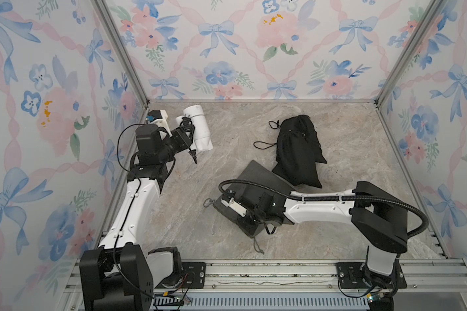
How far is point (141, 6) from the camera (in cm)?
89.9
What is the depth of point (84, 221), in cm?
80.9
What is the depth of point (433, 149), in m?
0.91
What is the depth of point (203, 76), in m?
1.15
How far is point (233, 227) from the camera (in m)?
0.85
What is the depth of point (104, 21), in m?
0.90
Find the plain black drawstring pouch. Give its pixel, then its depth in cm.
(305, 127), 102.6 cm
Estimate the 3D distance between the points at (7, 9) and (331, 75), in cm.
110.3
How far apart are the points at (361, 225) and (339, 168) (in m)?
0.57
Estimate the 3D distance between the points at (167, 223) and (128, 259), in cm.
48.1
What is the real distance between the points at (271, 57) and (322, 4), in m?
0.28
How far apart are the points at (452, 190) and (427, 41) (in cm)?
55.1
